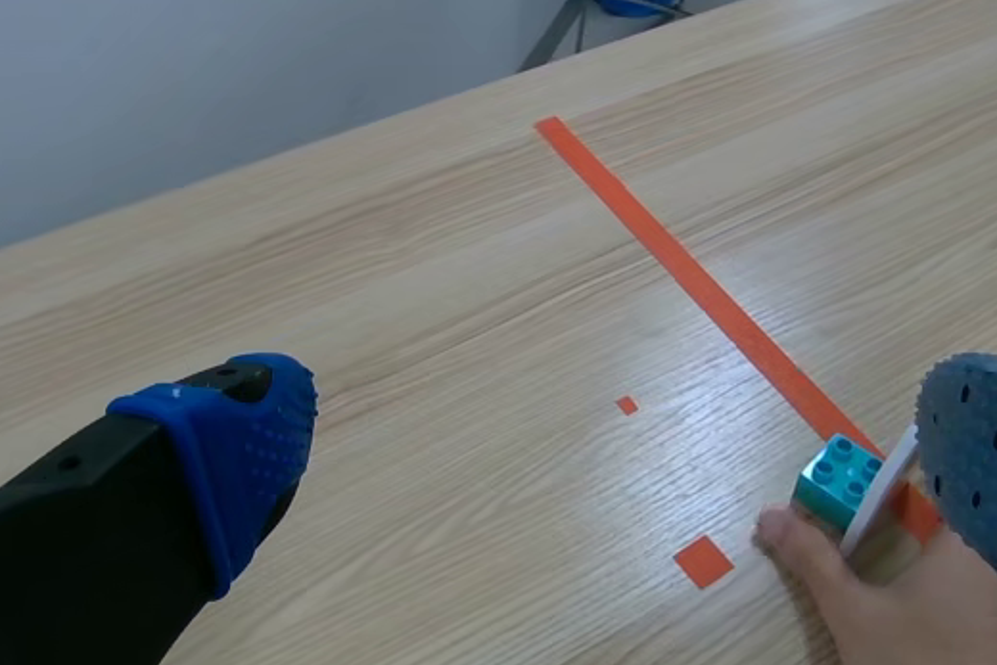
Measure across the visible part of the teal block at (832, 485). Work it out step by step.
Real size ≈ 3.8 cm
Edges: (815, 514), (857, 445)
Apparent size = √((857 − 815)² + (514 − 445)²) = 81 px
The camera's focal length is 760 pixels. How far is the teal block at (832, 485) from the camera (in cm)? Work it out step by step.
Depth = focal length × real size ÷ apparent size = 760 × 3.8 ÷ 81 = 35.7 cm
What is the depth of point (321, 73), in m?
1.042
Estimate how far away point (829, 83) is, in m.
0.568
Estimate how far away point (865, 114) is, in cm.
54.6
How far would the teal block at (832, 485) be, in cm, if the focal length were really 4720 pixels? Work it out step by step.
Depth = focal length × real size ÷ apparent size = 4720 × 3.8 ÷ 81 = 221.4 cm
